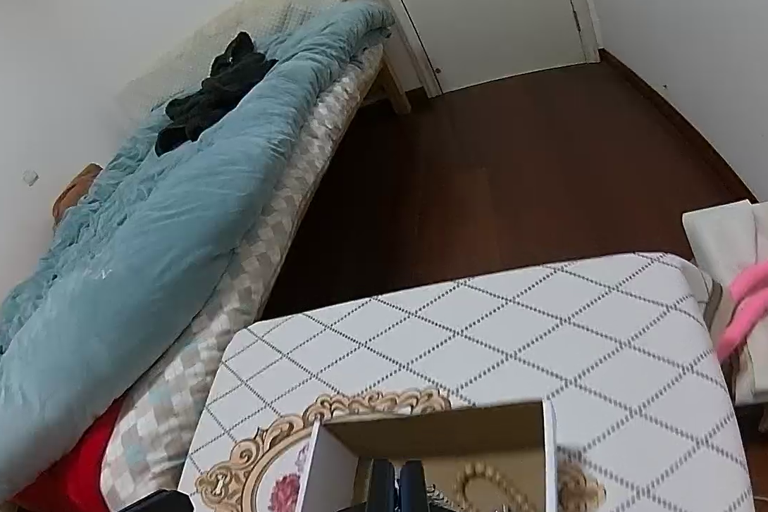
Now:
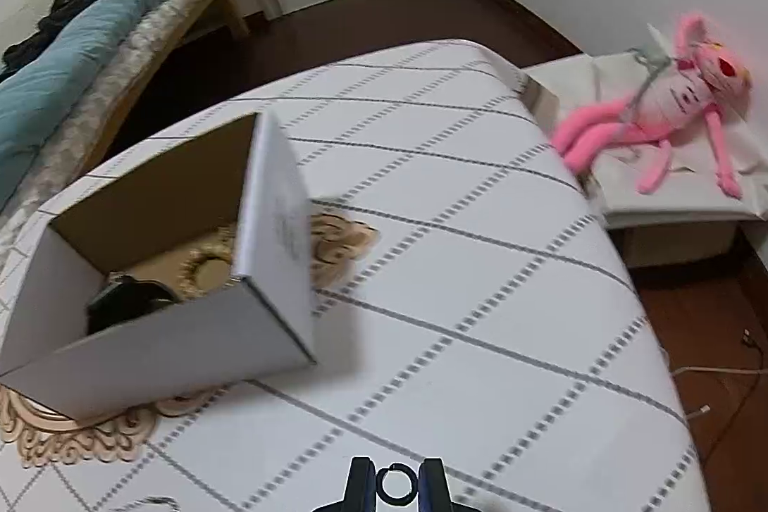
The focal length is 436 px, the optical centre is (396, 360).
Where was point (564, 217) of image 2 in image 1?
[730, 495]
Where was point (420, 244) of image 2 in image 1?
[635, 508]
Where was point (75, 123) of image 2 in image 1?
[267, 223]
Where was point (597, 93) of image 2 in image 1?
[755, 245]
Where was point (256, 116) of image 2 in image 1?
[541, 405]
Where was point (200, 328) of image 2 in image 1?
out of view
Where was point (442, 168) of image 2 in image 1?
[656, 435]
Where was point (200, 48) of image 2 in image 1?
[362, 118]
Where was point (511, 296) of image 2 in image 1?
out of view
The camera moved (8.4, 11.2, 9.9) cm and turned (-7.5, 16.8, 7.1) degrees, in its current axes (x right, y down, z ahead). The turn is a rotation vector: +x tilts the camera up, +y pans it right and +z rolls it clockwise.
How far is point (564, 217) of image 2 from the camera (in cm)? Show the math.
Match in image 1: (730, 495)
Lens distortion: too large to triangulate
Estimated depth ~ 20.9 cm
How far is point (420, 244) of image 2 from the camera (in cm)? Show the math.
Match in image 1: (635, 508)
Lens distortion: too large to triangulate
Estimated depth ~ 22.0 cm
